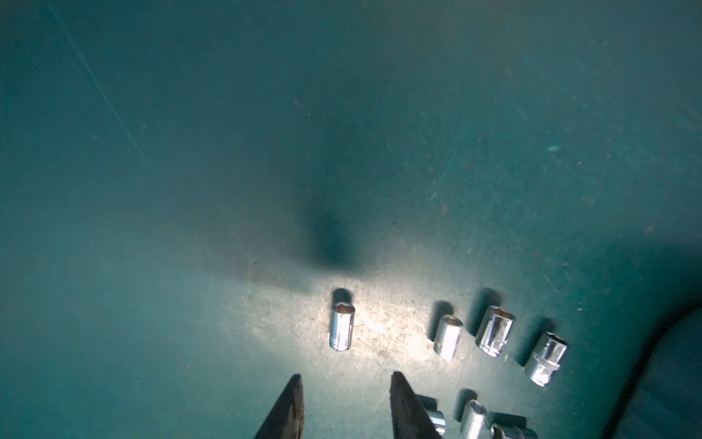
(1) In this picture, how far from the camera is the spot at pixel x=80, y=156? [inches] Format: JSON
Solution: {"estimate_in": 4.1}
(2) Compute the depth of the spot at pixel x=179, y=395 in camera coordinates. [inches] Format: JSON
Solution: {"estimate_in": 5.4}
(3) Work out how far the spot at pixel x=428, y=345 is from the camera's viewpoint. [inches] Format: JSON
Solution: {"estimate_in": 5.4}
